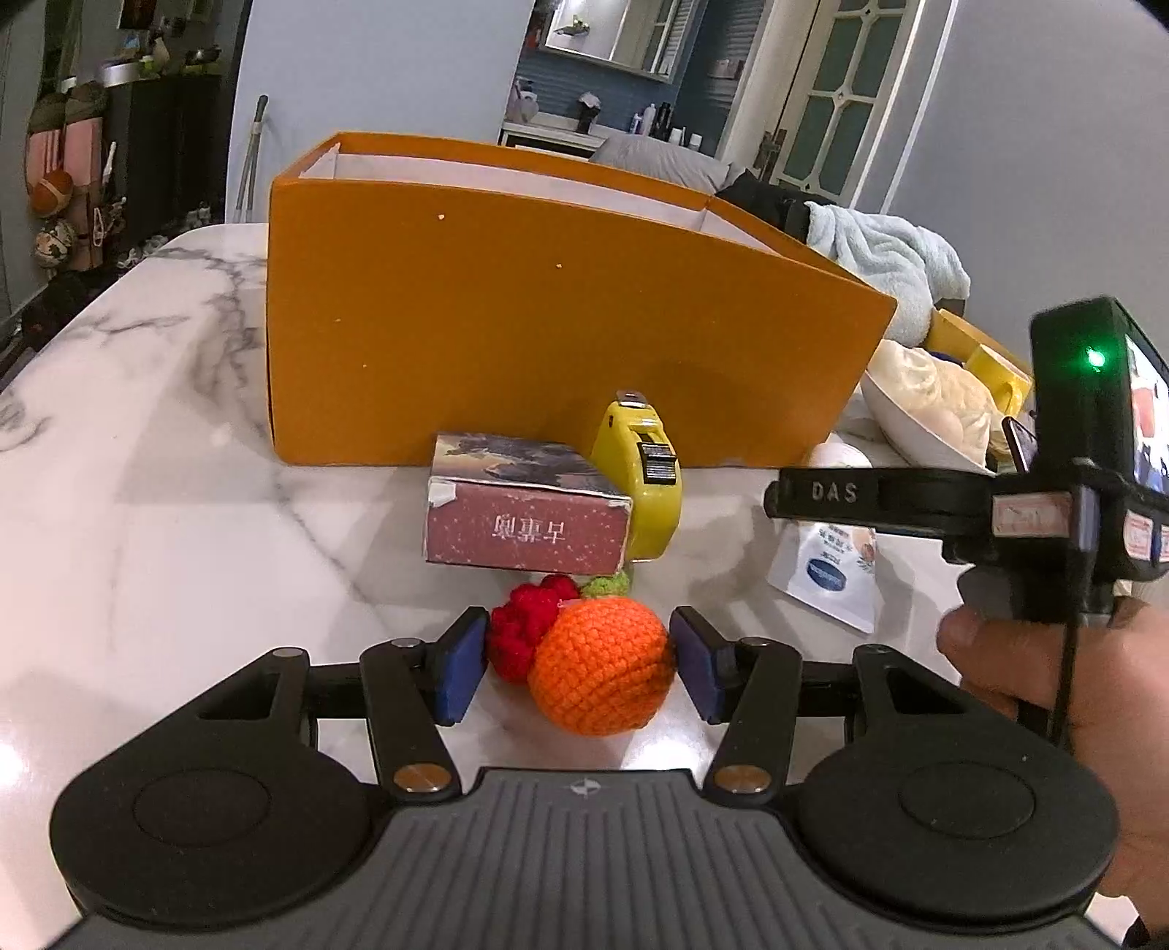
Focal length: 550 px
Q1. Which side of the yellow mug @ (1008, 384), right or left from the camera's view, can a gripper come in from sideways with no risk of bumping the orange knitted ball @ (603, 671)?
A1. Right

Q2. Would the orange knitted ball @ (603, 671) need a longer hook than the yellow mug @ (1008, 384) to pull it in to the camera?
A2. No

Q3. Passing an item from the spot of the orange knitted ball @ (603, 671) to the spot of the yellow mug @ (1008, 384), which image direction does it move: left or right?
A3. Right

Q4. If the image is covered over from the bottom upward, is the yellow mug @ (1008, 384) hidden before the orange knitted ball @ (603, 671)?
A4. No

